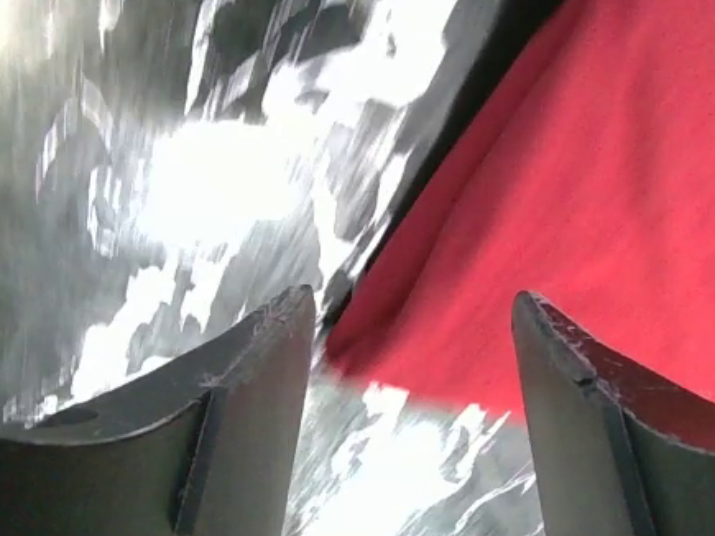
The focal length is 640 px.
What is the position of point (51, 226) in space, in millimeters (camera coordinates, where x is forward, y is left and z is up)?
(186, 85, 12)

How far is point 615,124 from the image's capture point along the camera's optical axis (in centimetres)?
18.9

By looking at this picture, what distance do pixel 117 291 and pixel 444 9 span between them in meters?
0.129

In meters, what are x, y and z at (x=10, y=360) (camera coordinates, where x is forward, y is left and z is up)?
(0.211, 0.107, -0.028)

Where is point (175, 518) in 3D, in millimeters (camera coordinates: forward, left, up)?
(74, 20, -27)

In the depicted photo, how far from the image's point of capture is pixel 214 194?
0.191 m

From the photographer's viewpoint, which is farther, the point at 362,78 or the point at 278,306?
the point at 362,78

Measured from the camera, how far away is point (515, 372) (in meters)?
0.240

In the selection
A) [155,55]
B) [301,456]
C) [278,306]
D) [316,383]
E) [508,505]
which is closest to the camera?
[278,306]

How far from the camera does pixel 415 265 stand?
0.705 ft

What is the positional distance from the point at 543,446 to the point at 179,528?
0.069 meters

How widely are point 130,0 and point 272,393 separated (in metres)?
0.103

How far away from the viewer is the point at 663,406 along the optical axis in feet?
0.263

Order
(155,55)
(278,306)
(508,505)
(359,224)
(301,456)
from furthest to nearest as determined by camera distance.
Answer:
1. (508,505)
2. (301,456)
3. (359,224)
4. (155,55)
5. (278,306)

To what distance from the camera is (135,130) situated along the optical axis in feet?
0.573

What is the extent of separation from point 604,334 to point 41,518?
0.219 m

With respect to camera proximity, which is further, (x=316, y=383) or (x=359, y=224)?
(x=316, y=383)

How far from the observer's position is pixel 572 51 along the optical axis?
0.572 feet

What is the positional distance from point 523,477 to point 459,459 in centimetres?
4.5

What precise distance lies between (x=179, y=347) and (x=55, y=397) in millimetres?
43

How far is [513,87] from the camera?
18.3 cm

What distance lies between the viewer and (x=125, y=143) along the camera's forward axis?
0.176 meters
